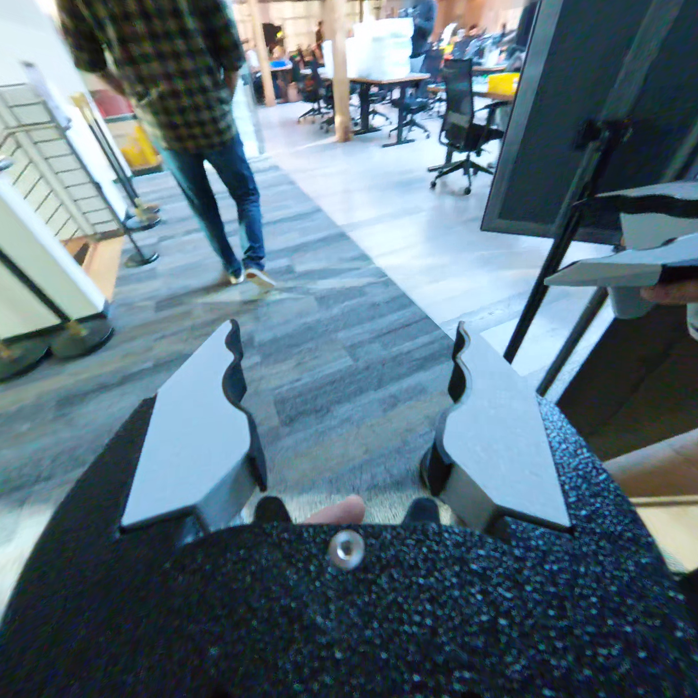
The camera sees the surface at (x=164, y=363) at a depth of 163.7 cm.
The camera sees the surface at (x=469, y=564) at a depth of 4.8 cm.
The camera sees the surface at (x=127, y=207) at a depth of 307.5 cm.
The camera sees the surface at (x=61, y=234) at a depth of 266.9 cm.
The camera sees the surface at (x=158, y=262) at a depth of 243.5 cm.
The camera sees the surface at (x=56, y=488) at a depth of 119.0 cm.
